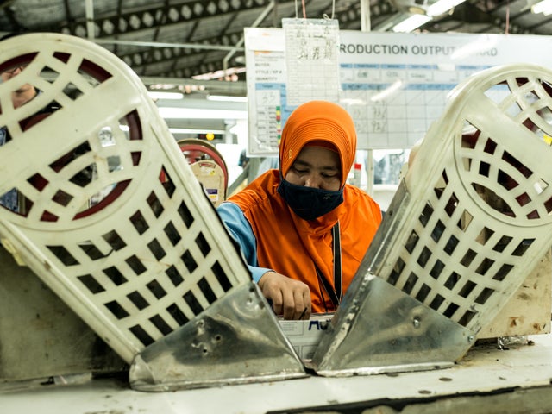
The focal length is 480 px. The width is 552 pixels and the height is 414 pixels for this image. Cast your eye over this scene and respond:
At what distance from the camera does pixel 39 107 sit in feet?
2.14

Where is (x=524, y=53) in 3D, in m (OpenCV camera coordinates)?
(1.59, -0.99, 3.08)

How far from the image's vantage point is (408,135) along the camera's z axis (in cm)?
291

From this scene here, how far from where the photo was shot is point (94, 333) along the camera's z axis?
2.65ft

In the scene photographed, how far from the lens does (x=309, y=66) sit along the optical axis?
268 cm

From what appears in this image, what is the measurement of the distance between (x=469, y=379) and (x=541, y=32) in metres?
9.10

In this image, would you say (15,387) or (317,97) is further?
(317,97)

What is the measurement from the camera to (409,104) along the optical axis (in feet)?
9.57

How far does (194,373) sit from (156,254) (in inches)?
7.8

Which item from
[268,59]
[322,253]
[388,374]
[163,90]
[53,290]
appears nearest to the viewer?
[53,290]

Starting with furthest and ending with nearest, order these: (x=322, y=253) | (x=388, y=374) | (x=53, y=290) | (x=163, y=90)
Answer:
(x=163, y=90)
(x=322, y=253)
(x=388, y=374)
(x=53, y=290)

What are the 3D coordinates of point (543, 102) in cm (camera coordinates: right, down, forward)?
(45, -18, 81)

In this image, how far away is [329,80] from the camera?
2.72 metres

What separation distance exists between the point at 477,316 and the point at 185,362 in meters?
0.52

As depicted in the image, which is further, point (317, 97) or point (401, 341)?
point (317, 97)

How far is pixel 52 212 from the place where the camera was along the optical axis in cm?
67

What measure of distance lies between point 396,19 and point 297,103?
65.8 inches

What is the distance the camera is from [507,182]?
873 millimetres

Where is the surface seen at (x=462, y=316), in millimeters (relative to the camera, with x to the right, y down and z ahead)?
(336, 196, 866)

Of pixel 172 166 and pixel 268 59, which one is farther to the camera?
pixel 268 59

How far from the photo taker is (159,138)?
722 mm

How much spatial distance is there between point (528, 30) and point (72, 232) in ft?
30.4

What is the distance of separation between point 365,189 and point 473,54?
2.21 meters
